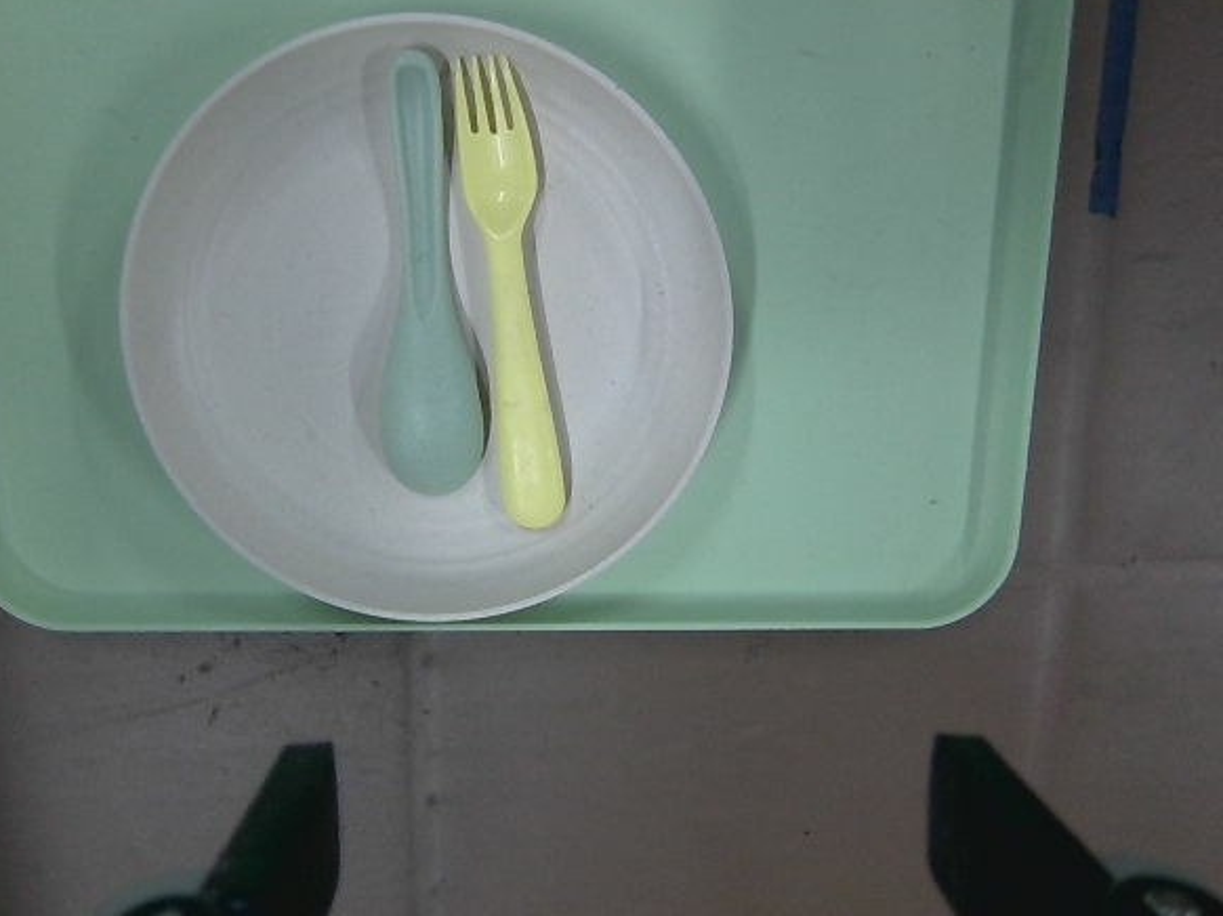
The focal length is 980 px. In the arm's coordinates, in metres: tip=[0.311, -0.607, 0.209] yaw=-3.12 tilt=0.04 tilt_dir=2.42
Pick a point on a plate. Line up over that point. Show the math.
Plate: pixel (255, 328)
Where the gripper would land: (578, 506)
Error right in the image ≈ -0.110 m
Error up in the image ≈ 0.067 m
Image right, in the arm's axes = (cos(yaw), sin(yaw)) = (cos(-3.12), sin(-3.12)) = (-1.000, -0.022)
Image up, in the arm's axes = (-sin(yaw), cos(yaw)) = (0.022, -1.000)
Move = error right * image right + error up * image up = -0.110 * (-1.000, -0.022) + 0.067 * (0.022, -1.000) = (0.111, -0.065) m
Target = tip + move = (0.311, -0.607) + (0.111, -0.065) = (0.422, -0.672) m
Distance to move = sqrt(0.111^2 + (-0.065)^2) = 0.129 m
Lined up already (within 0.02 m)? 0.129 >= 0.02, so no
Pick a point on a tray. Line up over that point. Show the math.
Tray: pixel (866, 221)
Where the gripper would land: (578, 506)
Error right in the image ≈ 0.102 m
Error up in the image ≈ 0.099 m
Image right, in the arm's axes = (cos(yaw), sin(yaw)) = (cos(-3.12), sin(-3.12)) = (-1.000, -0.022)
Image up, in the arm's axes = (-sin(yaw), cos(yaw)) = (0.022, -1.000)
Move = error right * image right + error up * image up = 0.102 * (-1.000, -0.022) + 0.099 * (0.022, -1.000) = (-0.100, -0.101) m
Target = tip + move = (0.311, -0.607) + (-0.100, -0.101) = (0.211, -0.708) m
Distance to move = sqrt((-0.100)^2 + (-0.101)^2) = 0.142 m
Lined up already (within 0.02 m)? 0.142 >= 0.02, so no
